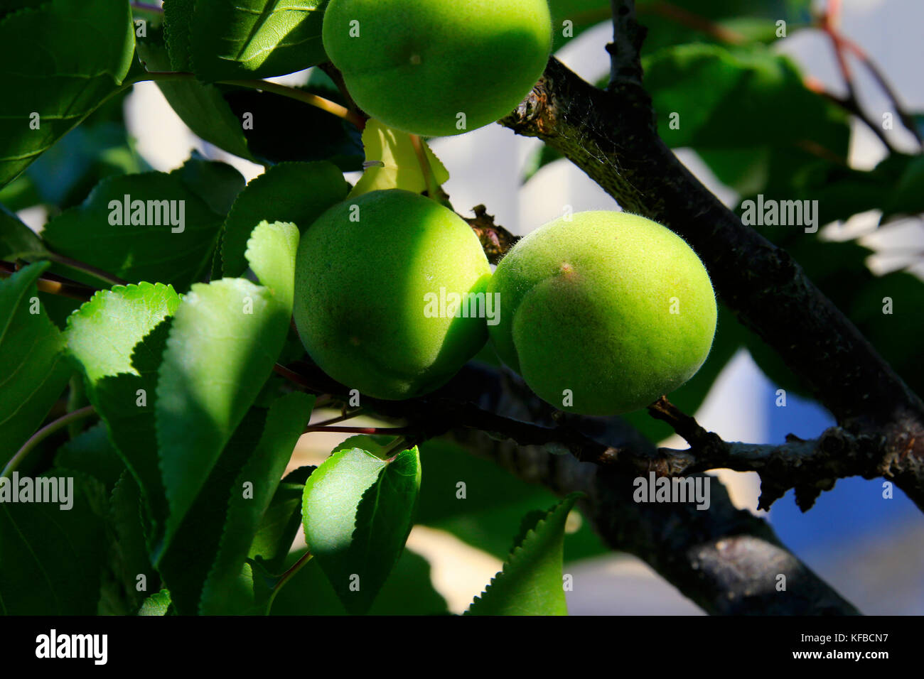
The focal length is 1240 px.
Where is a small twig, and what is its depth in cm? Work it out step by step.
Pixel: (259, 86)
Opposite edges: (126, 80), (365, 119)
Size in pixels = √((365 − 126)² + (119 − 80)²) = 242 px
Actual size ≈ 4.7 cm
Depth = focal length × actual size ÷ size in pixels = 1240 × 4.7 ÷ 242 = 24.1 cm
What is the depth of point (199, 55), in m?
0.218
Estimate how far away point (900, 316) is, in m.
0.348
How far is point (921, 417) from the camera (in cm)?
26.3
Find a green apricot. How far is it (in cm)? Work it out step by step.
Pixel: (603, 311)
Opposite edges: (500, 307), (714, 317)
Size in pixels = √((714 − 500)² + (317 − 307)²) = 214 px
Actual size ≈ 3.6 cm
Depth = focal length × actual size ÷ size in pixels = 1240 × 3.6 ÷ 214 = 20.9 cm
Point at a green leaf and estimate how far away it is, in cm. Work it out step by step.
Pixel: (211, 381)
Opposite edges: (175, 596), (246, 281)
Size in pixels = √((246 − 175)² + (596 − 281)²) = 323 px
Actual size ≈ 5.0 cm
Depth = focal length × actual size ÷ size in pixels = 1240 × 5.0 ÷ 323 = 19.2 cm
